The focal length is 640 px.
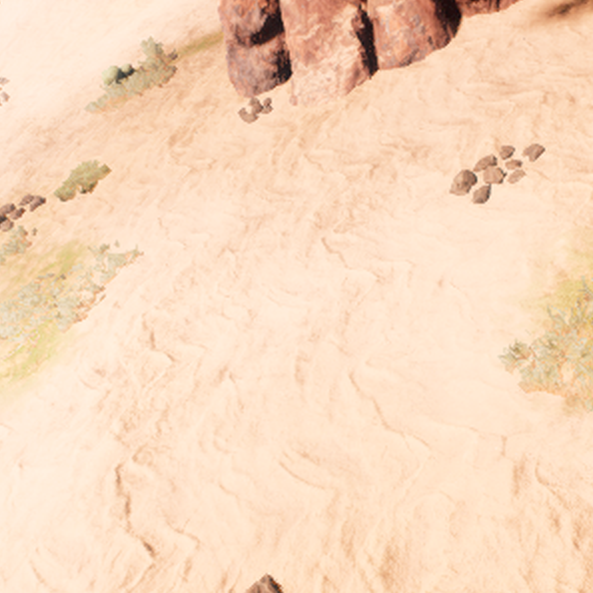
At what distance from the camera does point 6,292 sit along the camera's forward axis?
6.15 meters

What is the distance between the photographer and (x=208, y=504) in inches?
125

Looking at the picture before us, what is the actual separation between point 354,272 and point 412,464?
60.7 inches

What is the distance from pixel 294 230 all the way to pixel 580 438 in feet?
9.27

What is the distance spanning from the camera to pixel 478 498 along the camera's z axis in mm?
2501

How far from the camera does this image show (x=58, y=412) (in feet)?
14.4

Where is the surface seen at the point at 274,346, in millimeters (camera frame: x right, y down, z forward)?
(-105, 310, 3855)

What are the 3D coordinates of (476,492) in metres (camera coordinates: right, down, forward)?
(0.75, 0.82, 2.52)

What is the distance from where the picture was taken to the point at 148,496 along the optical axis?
11.2 ft

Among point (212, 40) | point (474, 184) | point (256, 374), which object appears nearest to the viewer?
point (256, 374)

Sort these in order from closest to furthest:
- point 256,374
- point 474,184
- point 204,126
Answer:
point 256,374 < point 474,184 < point 204,126

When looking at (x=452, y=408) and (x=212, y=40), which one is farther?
(x=212, y=40)

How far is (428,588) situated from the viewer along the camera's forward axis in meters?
2.33

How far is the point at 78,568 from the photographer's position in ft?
10.7

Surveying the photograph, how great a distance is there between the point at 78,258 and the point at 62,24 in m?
10.3

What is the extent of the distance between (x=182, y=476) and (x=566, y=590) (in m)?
2.05

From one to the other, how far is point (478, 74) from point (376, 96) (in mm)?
974

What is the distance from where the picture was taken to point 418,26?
6171 millimetres

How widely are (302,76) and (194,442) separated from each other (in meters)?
4.29

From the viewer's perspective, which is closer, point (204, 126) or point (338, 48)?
point (338, 48)

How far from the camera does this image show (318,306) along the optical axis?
399 cm

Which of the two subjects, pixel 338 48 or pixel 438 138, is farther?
pixel 338 48

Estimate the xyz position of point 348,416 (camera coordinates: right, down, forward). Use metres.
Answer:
(0.27, 0.61, 3.17)
